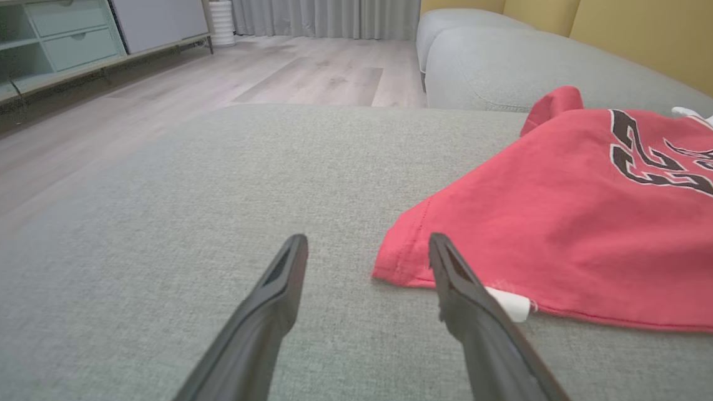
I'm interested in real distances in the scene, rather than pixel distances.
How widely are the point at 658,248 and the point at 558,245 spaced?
5.3cm

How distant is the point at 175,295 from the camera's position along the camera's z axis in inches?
6.55

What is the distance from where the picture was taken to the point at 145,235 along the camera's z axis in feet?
0.674

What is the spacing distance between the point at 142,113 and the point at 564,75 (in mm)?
1650

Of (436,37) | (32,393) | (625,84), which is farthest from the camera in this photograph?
(436,37)

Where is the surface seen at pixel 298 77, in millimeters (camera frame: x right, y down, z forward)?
(-366, -778, 1991)

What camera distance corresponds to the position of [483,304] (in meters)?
0.073

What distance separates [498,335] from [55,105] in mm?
2238

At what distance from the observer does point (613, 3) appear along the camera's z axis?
1.052 metres

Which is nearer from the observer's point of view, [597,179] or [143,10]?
[597,179]

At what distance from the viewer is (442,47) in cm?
117.0

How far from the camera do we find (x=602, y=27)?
43.16 inches

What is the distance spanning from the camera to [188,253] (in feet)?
0.625

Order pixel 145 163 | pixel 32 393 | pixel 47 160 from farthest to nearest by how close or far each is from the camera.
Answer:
1. pixel 47 160
2. pixel 145 163
3. pixel 32 393

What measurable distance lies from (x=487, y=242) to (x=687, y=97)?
2.423 feet

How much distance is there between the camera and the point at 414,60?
8.065ft

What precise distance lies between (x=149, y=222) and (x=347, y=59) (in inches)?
99.01

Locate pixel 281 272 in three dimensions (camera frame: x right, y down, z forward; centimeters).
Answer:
(-2.1, 2.1, 8.7)

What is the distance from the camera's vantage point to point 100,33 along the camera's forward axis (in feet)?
5.295

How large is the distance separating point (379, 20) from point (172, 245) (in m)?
3.597

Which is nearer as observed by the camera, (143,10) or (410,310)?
(410,310)

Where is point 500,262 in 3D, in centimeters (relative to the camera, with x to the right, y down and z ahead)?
(7.9, 3.4, 16.3)
